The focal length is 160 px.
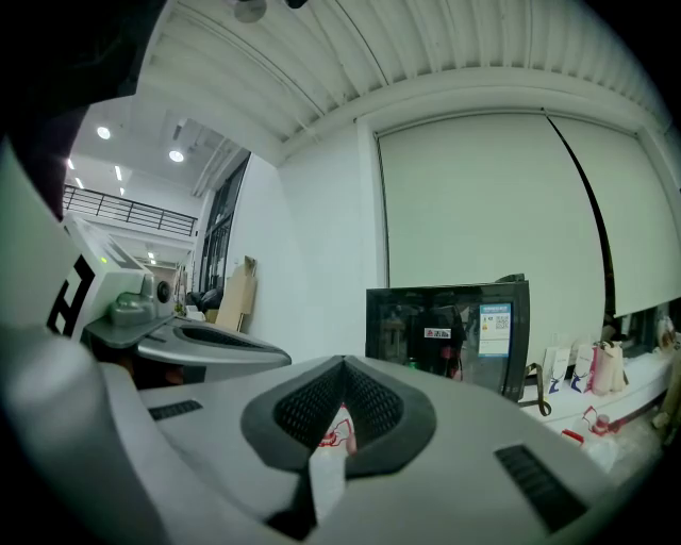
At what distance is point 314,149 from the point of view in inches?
59.44

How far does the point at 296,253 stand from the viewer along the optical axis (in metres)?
1.371

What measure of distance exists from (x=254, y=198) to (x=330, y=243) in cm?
168.1

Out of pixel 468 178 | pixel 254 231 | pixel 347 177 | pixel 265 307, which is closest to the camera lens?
pixel 468 178

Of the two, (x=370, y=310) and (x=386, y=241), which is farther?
(x=386, y=241)

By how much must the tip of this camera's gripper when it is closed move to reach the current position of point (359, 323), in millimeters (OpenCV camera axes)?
(100, 250, 876)

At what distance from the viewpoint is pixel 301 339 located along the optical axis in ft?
3.956

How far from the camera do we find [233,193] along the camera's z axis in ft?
10.574

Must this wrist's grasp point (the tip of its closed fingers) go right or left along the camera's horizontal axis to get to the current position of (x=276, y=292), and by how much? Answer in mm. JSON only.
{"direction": "left", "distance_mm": 634}

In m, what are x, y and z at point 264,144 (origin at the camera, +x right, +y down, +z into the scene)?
(-0.964, -1.578, 1.514)

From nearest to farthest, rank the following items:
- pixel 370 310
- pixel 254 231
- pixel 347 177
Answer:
pixel 370 310 → pixel 347 177 → pixel 254 231

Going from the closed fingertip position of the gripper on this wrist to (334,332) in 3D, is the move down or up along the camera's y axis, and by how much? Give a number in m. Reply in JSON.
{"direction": "down", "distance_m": 0.345}

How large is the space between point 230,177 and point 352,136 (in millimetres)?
4481

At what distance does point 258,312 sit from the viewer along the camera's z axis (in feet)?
5.118

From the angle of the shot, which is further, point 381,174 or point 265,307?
point 265,307

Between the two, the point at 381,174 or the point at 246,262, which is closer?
the point at 381,174

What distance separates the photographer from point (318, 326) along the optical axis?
1.143 m

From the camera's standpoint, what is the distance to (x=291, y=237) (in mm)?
1441

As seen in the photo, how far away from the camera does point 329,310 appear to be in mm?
1117

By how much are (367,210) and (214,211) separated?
5171mm

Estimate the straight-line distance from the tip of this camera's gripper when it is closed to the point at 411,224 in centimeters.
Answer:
114.8

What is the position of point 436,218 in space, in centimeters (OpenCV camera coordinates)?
(63.1, -38.2, 97.9)

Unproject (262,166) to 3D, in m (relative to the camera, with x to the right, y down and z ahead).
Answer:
(-1.316, -1.739, 2.141)

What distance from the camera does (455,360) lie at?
0.492 m

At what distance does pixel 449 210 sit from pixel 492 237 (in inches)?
13.14

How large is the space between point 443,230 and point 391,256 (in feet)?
1.297

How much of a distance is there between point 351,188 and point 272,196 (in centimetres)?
113.7
